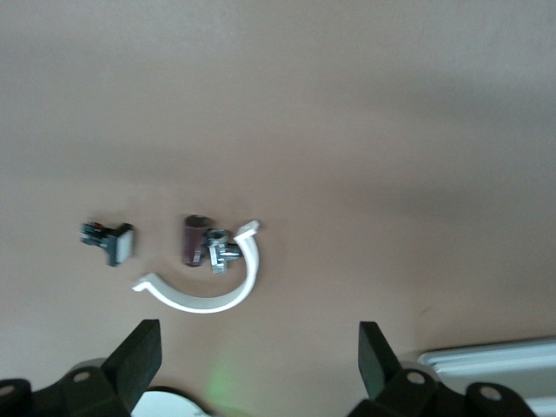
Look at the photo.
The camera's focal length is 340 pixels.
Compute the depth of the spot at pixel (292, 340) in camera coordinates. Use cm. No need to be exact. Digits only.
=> 51
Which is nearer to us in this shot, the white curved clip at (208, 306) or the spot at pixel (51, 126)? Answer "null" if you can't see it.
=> spot at pixel (51, 126)
